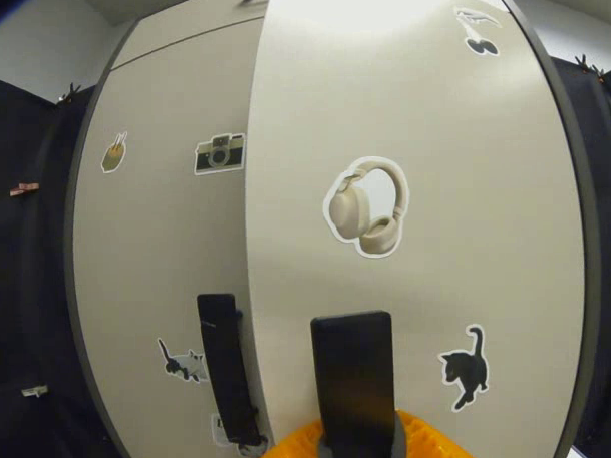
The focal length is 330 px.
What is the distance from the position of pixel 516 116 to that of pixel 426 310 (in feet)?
0.48

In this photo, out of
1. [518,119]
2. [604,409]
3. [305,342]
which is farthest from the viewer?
[604,409]

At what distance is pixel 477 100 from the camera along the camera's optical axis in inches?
6.32

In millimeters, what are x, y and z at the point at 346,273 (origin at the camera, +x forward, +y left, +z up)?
(138, -18, -22)

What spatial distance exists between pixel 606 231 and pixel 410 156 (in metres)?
0.84

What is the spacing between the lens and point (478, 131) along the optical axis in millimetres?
156

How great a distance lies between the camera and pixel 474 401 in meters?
0.14

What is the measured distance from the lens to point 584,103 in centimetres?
61.7

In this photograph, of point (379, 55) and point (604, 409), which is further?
point (604, 409)

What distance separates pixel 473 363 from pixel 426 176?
0.373 ft

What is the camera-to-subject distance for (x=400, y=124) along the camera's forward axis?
0.503 ft

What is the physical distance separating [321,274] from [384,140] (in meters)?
0.08

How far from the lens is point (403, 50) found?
0.534ft

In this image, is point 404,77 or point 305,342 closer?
point 305,342

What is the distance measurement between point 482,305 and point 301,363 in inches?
3.79

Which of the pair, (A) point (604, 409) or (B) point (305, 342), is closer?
(B) point (305, 342)

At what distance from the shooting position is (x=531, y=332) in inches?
5.69

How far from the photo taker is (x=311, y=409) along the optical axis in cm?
12.2

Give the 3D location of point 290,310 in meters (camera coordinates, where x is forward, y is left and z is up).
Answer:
(0.131, 0.007, -0.038)

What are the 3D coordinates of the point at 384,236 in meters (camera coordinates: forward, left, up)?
(0.143, -0.036, -0.003)

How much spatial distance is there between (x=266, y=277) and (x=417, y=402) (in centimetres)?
10.4

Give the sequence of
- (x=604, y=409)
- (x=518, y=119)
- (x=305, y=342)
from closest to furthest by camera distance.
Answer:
1. (x=305, y=342)
2. (x=518, y=119)
3. (x=604, y=409)

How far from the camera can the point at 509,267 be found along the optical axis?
14.4cm
